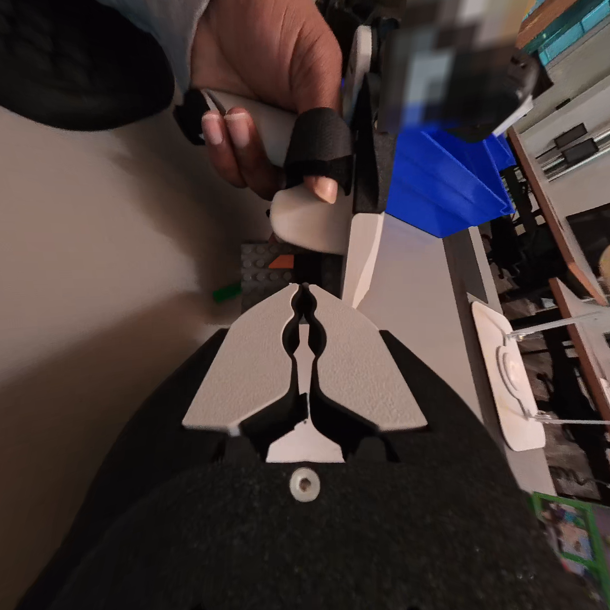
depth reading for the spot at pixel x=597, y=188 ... 3479 mm
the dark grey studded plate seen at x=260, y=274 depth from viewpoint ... 145 mm
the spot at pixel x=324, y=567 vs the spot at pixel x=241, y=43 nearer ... the spot at pixel x=324, y=567
